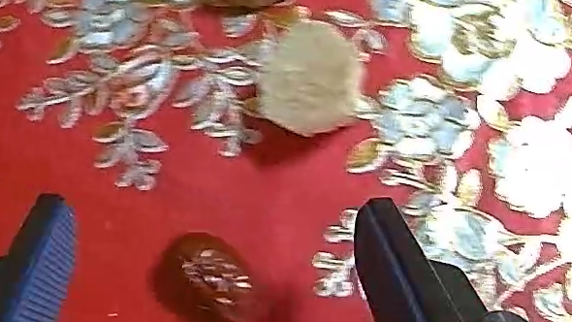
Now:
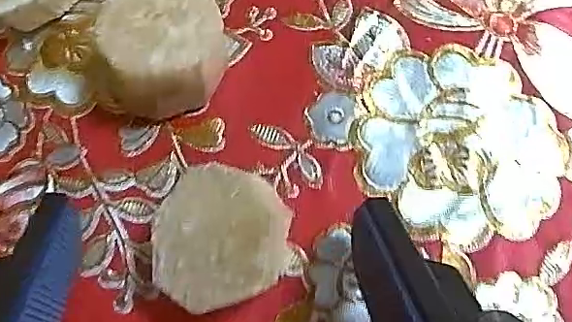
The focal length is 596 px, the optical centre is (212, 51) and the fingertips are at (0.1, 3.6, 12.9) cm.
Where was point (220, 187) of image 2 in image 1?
[317, 38]
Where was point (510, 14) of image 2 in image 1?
out of view
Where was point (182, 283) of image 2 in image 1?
[287, 112]
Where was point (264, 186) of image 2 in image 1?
[345, 45]
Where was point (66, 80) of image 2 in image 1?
out of view
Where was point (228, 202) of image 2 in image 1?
[323, 49]
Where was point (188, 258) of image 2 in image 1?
[292, 93]
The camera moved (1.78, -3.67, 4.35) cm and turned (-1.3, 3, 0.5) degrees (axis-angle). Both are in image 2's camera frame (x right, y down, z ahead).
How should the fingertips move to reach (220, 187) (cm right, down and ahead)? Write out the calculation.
Same point in image 1: (317, 38)
Lens distortion: small
Without the rotation = (317, 38) rotated by (1.3, -3, -0.5) degrees = (285, 24)
Disparity in y = 24 − 187 = -163 px
Pixels from centre = 24 − 51 = -27 px
Depth = (focal length × move down − pixels from centre × move ahead) ÷ disparity = (596 × (-3.67) − (-27) × 4.35) ÷ (-163) = (-2187.32 − (-117.45)) ÷ (-163) = -2069.87 ÷ (-163) = 12.7 cm
Right of the camera = (x − centre x) × depth ÷ focal length = (220 − 212) × 12.7 ÷ 596 = 0.2 cm
Down from the camera = (y − centre y) × depth ÷ focal length = (187 − 51) × 12.7 ÷ 596 = 2.9 cm
Offset = (right, down, depth) − fingertips = (0.2, 2.9, 12.7) − (0.1, 3.6, 12.9) = (0.1, -0.7, -0.2) cm
Between the fingers? yes
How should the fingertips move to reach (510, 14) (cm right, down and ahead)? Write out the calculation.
Same point in image 1: out of view, so can't triangulate
Estimated depth ≈ 14.7 cm
Right of the camera ≈ 8.1 cm
Down from the camera ≈ -1.0 cm
Offset = (right, down, depth) − fingertips = (8.1, -1.0, 14.7) − (0.1, 3.6, 12.9) = (8.0, -4.6, 1.8) cm
Between the fingers? no
